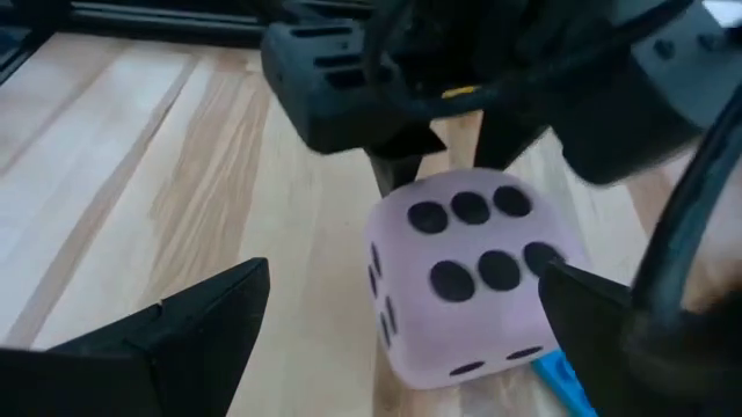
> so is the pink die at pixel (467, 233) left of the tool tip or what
no
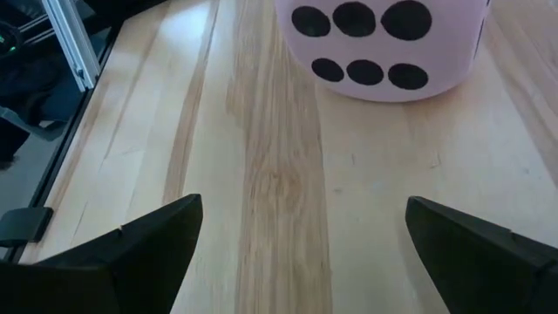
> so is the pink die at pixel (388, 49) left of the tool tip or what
no
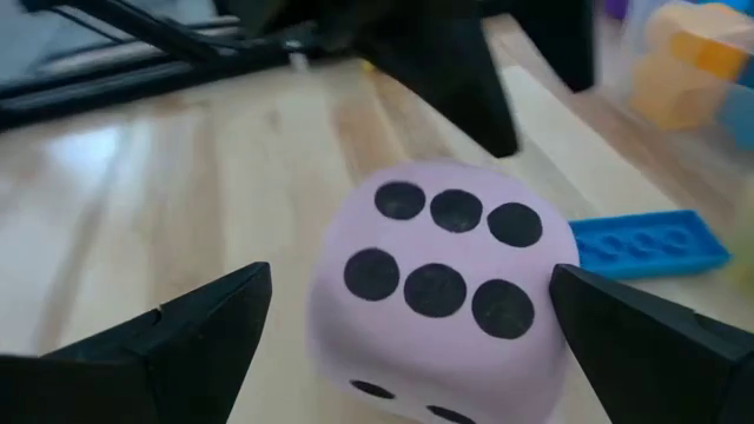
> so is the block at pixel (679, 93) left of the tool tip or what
no
